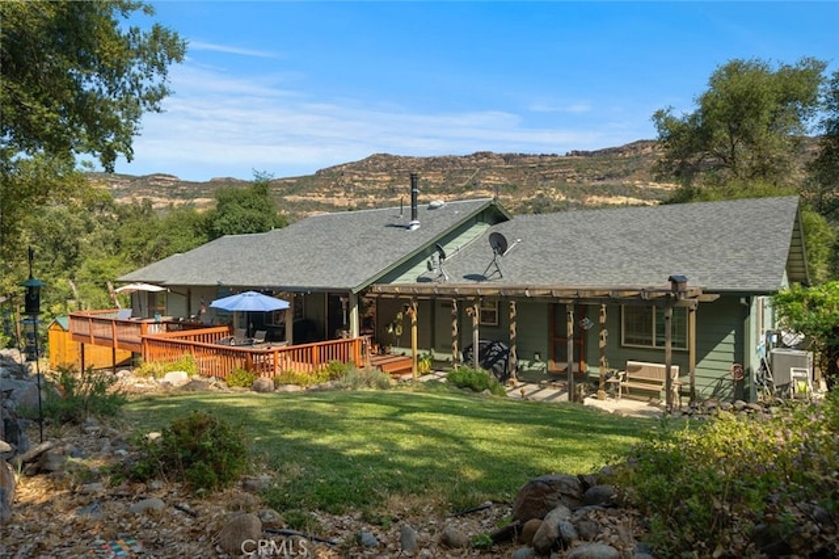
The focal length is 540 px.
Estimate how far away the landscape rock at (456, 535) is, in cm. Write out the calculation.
Opposite edges: (439, 537), (469, 537)
Real size ≈ 20.7 cm
Size in pixels = 469 − 439 = 30 px
Depth = focal length × real size ÷ size in pixels = 540 × 20.7 ÷ 30 = 372.6 cm
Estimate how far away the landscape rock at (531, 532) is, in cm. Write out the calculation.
Opposite edges: (535, 518), (523, 543)
Real size ≈ 19.0 cm
Size in pixels = √((535 − 523)² + (543 − 518)²) = 28 px
Depth = focal length × real size ÷ size in pixels = 540 × 19.0 ÷ 28 = 366.4 cm
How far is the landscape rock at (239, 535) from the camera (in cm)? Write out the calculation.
Opposite edges: (218, 534), (262, 534)
Real size ≈ 29.4 cm
Size in pixels = 262 − 218 = 44 px
Depth = focal length × real size ÷ size in pixels = 540 × 29.4 ÷ 44 = 360.8 cm
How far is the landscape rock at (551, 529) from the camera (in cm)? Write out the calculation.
Opposite edges: (564, 506), (540, 553)
Real size ≈ 33.0 cm
Size in pixels = √((564 − 540)² + (553 − 506)²) = 53 px
Depth = focal length × real size ÷ size in pixels = 540 × 33.0 ÷ 53 = 336.2 cm
